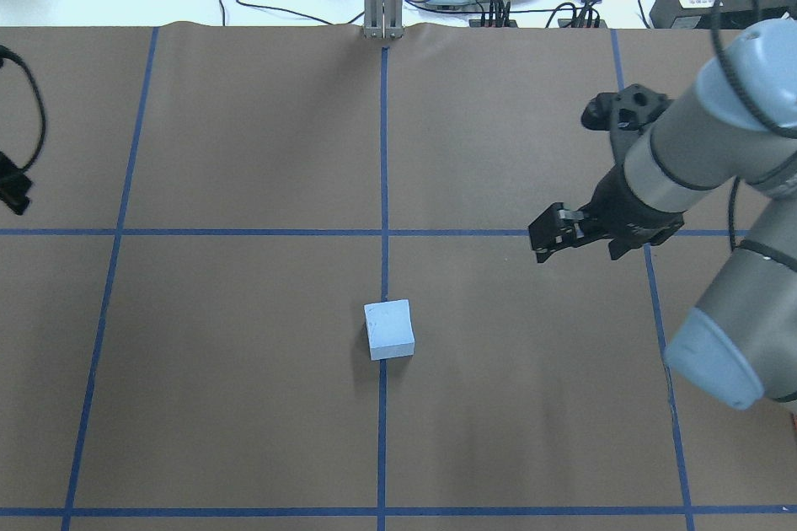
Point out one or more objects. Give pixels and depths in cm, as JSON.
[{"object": "aluminium frame post", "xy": [382, 19], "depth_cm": 98.9}]
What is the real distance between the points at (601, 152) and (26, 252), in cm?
90.8
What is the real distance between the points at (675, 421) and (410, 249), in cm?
44.0
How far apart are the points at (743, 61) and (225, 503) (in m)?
0.717
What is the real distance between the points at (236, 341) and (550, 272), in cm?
47.0
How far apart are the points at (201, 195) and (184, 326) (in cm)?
21.8
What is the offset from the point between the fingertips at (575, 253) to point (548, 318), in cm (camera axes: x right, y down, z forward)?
1.2, 8.0, 16.9
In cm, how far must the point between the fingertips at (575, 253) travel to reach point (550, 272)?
19.7
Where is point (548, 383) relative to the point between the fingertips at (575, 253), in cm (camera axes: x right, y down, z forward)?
0.2, 17.1, 13.6
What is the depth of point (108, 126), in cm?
96.4
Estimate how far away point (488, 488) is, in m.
0.768
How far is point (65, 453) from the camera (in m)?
0.781
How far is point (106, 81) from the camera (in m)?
0.989
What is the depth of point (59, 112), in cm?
97.4
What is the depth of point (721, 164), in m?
0.436
